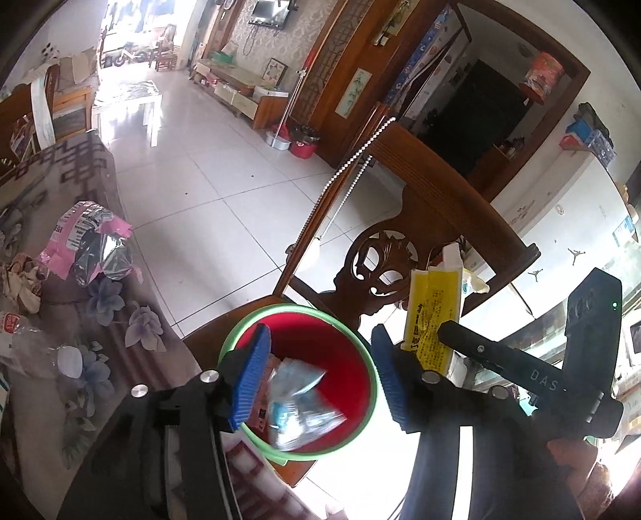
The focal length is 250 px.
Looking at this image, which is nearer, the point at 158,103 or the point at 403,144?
the point at 403,144

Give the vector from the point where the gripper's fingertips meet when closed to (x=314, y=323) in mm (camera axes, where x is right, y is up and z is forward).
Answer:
(-11, -58, 286)

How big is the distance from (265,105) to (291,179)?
925mm

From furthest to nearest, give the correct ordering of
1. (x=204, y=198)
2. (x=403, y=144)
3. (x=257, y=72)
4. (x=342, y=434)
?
(x=257, y=72), (x=204, y=198), (x=403, y=144), (x=342, y=434)

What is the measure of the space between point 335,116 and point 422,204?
191.3 cm

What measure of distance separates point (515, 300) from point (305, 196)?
1534 mm

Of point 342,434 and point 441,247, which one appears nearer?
point 342,434

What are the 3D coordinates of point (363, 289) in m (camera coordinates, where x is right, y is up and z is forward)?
(0.098, -0.046, 0.554)

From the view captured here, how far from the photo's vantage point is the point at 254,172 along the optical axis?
1665mm

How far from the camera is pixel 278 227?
1435 mm

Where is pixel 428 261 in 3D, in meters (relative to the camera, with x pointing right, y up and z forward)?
(0.215, 0.016, 0.459)

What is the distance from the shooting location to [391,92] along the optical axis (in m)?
1.611

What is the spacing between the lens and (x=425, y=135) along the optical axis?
9.383ft

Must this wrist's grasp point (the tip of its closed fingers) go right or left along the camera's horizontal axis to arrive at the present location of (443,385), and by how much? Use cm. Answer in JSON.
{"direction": "right", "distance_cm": 4.4}

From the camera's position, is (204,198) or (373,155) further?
(204,198)

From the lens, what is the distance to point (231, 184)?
1.490 m

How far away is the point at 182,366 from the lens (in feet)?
0.701

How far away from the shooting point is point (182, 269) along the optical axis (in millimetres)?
1030

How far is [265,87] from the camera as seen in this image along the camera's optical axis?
192.3 centimetres

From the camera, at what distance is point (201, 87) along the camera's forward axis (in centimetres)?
236.3

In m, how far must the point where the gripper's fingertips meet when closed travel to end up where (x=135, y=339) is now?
0.209

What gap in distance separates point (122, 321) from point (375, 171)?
2656 mm

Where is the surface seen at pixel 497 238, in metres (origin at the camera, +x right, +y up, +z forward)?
(0.319, 0.056, 0.360)

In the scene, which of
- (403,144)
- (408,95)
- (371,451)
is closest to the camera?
(403,144)

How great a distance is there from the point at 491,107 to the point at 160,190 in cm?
374.6

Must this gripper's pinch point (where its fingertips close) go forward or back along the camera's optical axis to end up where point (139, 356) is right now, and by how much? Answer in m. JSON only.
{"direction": "forward", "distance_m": 0.060}

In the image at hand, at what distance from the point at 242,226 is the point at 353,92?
1.473m
